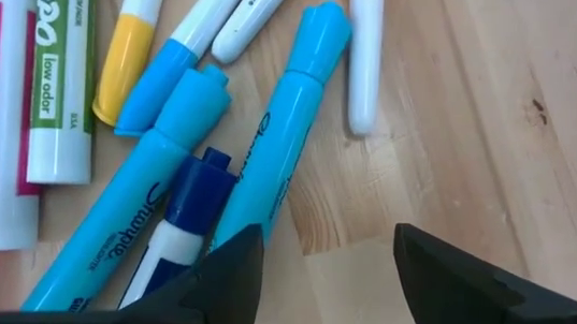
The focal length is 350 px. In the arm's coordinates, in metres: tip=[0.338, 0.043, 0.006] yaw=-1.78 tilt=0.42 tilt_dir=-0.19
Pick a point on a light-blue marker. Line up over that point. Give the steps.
Light-blue marker: pixel (259, 193)
Going straight down, the gripper lands at: (325, 229)
Error right in the image ~ -0.022 m
Error up in the image ~ 0.013 m
Image right, in the arm's axes = (cos(yaw), sin(yaw)) = (cos(-1.78), sin(-1.78)) = (-0.208, -0.978)
Image up, in the arm's axes = (-sin(yaw), cos(yaw)) = (0.978, -0.208)
Move = error right * image right + error up * image up = -0.022 * (-0.208, -0.978) + 0.013 * (0.978, -0.208) = (0.017, 0.019) m
Target = tip + move = (0.338, 0.043) + (0.017, 0.019) = (0.355, 0.062) m
Distance to move = sqrt(0.017**2 + 0.019**2) = 0.025 m
Already lined up (within 0.02 m)? 0.025 >= 0.02, so no
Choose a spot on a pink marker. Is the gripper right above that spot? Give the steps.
Pink marker: pixel (4, 220)
Going straight down, the gripper lands at: (325, 229)
Error right in the image ~ -0.103 m
Error up in the image ~ 0.004 m
Image right, in the arm's axes = (cos(yaw), sin(yaw)) = (cos(-1.78), sin(-1.78)) = (-0.208, -0.978)
Image up, in the arm's axes = (-sin(yaw), cos(yaw)) = (0.978, -0.208)
Move = error right * image right + error up * image up = -0.103 * (-0.208, -0.978) + 0.004 * (0.978, -0.208) = (0.025, 0.100) m
Target = tip + move = (0.338, 0.043) + (0.025, 0.100) = (0.363, 0.143) m
Distance to move = sqrt(0.025**2 + 0.100**2) = 0.103 m
Lined up (within 0.02 m)? 0.103 >= 0.02, so no
